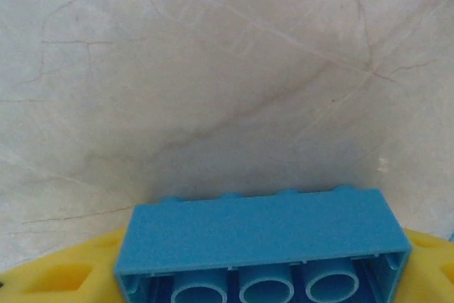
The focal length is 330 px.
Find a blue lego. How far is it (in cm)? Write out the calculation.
Pixel: (287, 256)
Opposite edges: (120, 253), (410, 253)
Span in the image = 410 − 120 = 290 px
Physical span ≈ 6.3 cm
Distance = focal length × physical span ÷ span in the image = 330 × 6.3 ÷ 290 = 7.2 cm
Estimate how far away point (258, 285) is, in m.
0.081
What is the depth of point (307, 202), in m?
0.081
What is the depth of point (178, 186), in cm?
8.7
